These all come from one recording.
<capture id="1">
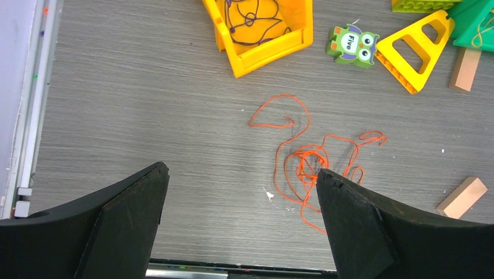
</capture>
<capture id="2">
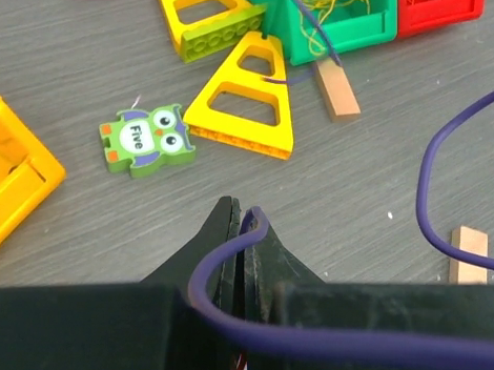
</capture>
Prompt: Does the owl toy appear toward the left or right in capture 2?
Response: left

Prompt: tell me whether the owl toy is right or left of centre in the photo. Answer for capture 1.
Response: right

